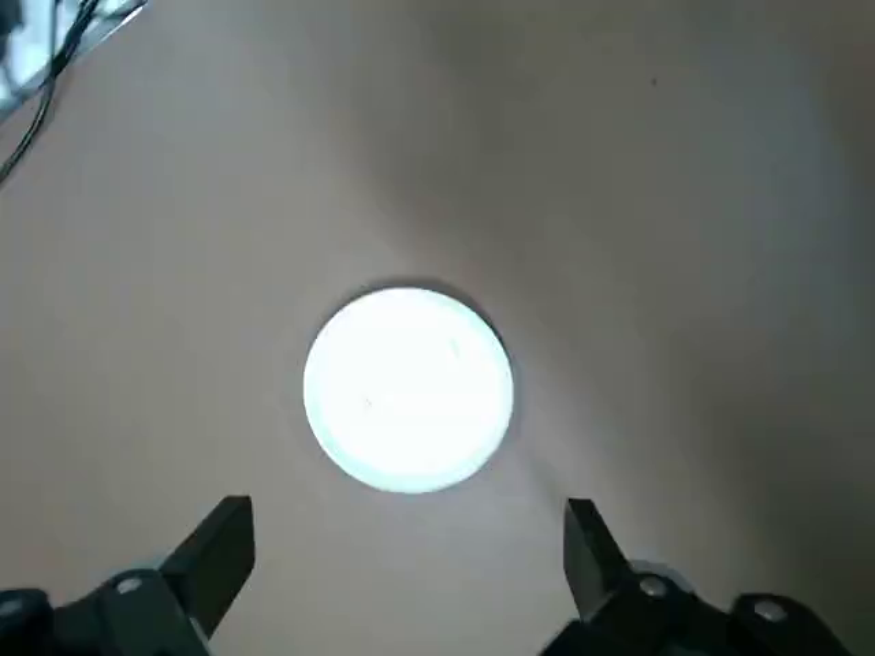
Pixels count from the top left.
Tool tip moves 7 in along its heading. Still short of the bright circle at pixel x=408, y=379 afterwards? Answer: yep
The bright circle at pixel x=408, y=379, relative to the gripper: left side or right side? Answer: Left for the bright circle at pixel x=408, y=379.
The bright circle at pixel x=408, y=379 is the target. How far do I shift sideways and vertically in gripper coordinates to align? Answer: Go 1.0 in left and 1.2 in down.
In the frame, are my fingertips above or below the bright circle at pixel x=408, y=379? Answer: The fingertips appear below the bright circle at pixel x=408, y=379 in the frame.
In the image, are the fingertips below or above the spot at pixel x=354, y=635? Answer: The fingertips appear above the spot at pixel x=354, y=635 in the image.
